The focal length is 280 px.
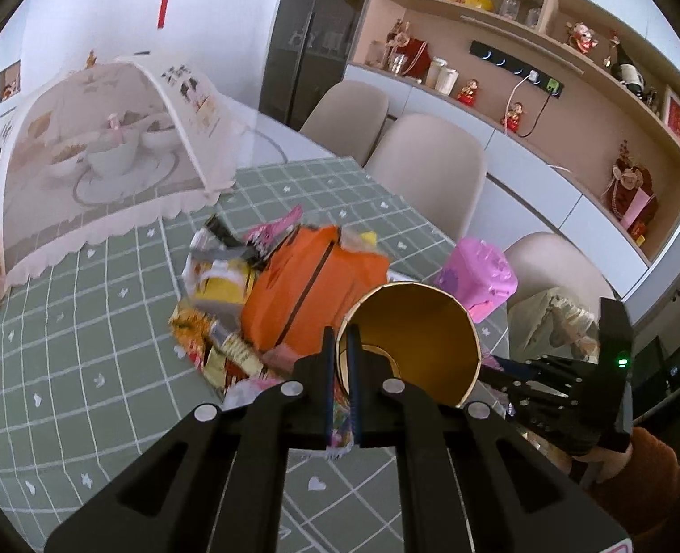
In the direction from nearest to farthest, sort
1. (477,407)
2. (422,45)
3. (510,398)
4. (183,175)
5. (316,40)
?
(477,407), (510,398), (183,175), (422,45), (316,40)

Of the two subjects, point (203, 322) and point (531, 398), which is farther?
point (203, 322)

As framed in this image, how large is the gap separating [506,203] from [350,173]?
72.6 centimetres

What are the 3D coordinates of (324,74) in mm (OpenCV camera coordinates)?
(-89, -1154, 1266)

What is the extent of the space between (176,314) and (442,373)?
24.0cm

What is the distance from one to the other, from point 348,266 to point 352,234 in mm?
32

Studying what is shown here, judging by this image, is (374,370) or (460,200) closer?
(374,370)

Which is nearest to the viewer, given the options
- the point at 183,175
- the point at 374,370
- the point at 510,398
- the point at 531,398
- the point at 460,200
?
the point at 374,370

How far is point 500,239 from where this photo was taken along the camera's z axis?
987 mm

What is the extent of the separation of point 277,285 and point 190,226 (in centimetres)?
20.1

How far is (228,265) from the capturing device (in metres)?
0.236

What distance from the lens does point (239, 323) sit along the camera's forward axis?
0.245 meters

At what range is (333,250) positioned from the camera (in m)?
0.263

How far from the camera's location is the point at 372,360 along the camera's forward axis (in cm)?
9.8

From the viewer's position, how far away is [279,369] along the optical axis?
0.715 feet

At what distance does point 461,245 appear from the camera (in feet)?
1.019

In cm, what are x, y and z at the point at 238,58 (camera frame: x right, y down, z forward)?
(-72.2, -155.1, 139.9)

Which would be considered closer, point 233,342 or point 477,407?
point 477,407

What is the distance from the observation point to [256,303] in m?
0.231

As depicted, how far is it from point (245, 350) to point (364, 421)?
0.573 feet

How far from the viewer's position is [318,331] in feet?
0.797

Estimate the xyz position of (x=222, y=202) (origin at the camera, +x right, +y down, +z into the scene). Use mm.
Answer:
(-182, -114, 389)
